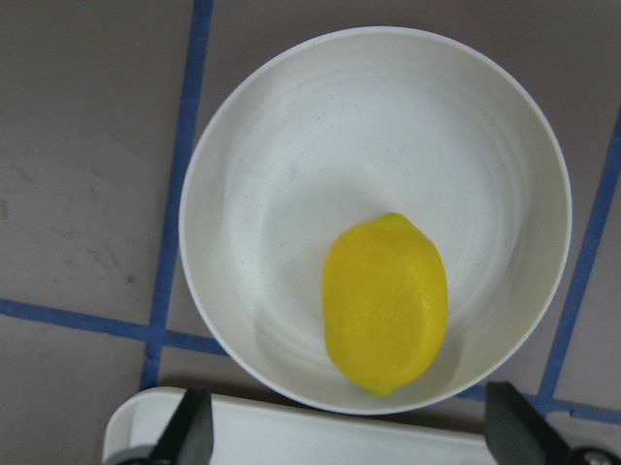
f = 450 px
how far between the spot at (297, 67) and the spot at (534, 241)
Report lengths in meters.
0.154 meters
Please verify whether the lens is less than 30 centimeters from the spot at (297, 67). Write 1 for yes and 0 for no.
1
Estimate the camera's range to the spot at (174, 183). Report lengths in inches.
9.7 inches
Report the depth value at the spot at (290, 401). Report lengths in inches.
10.8 inches
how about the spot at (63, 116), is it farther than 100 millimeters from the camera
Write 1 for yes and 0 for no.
1
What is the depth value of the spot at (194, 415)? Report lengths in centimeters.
11.9 centimeters
